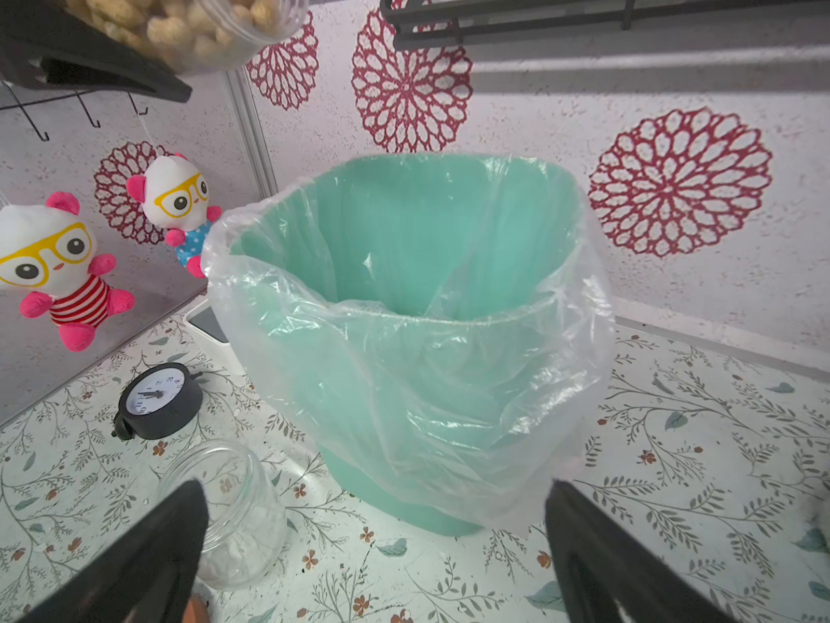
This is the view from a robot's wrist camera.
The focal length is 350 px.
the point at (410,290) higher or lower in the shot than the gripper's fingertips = Higher.
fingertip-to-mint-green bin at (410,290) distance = 30.6 cm.
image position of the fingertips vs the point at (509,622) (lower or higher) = Higher.
